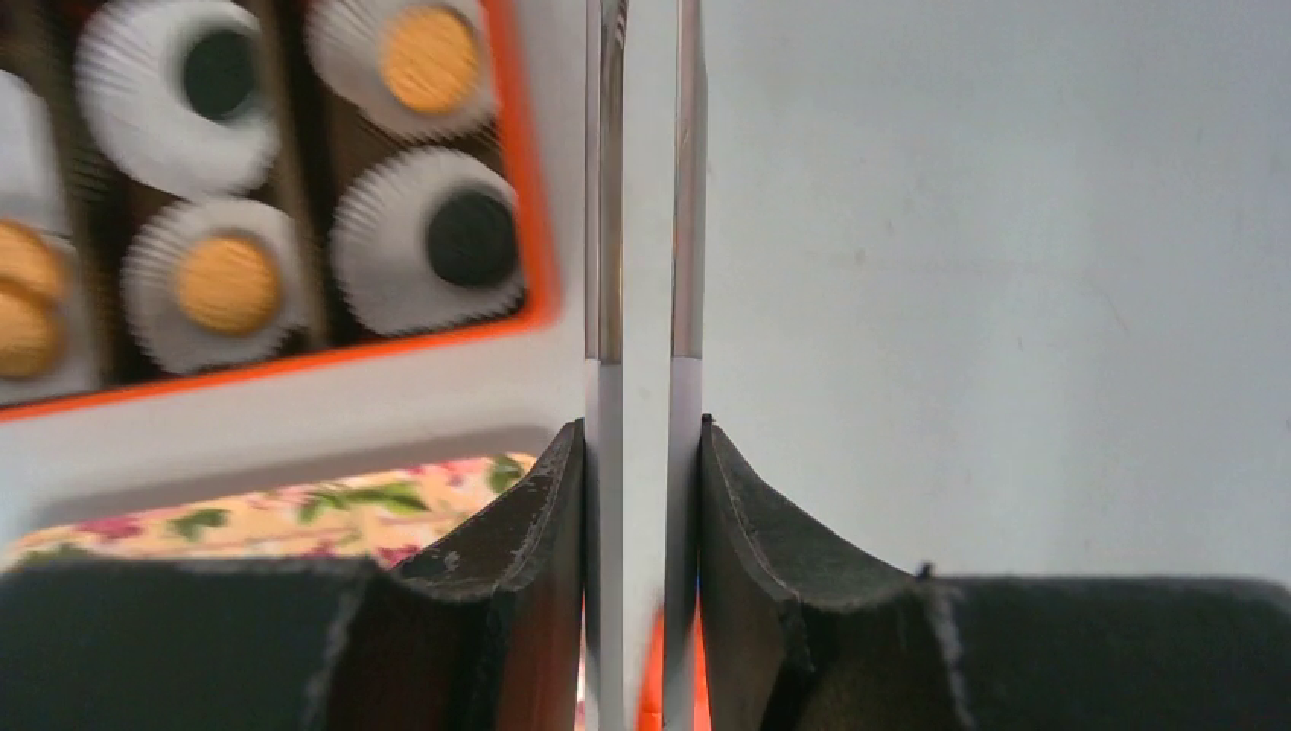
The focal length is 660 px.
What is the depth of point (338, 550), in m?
0.341
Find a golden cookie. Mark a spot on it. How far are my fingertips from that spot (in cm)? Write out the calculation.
Where the fingertips would meet: at (643, 440), depth ≈ 14.9 cm
Golden cookie: at (433, 49), depth ≈ 31.5 cm
Forward = object depth − fingertip depth = 31.5 − 14.9 = 16.6 cm
Right of the fingertips ≈ -10.3 cm
Down from the fingertips ≈ -16.9 cm
Total distance = √(forward² + right² + down²) = √(16.6² + (-10.3)² + (-16.9)²) = 25.8 cm
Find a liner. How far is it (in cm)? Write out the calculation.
Pixel: (186, 349)
Edges: (123, 299), (302, 267)
Size in pixels = √((302 − 123)² + (299 − 267)²) = 182 px
Actual size ≈ 8.9 cm
Distance = focal length × actual size ÷ size in pixels = 660 × 8.9 ÷ 182 = 32.3 cm
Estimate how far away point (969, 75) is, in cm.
32.4
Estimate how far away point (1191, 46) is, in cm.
32.0
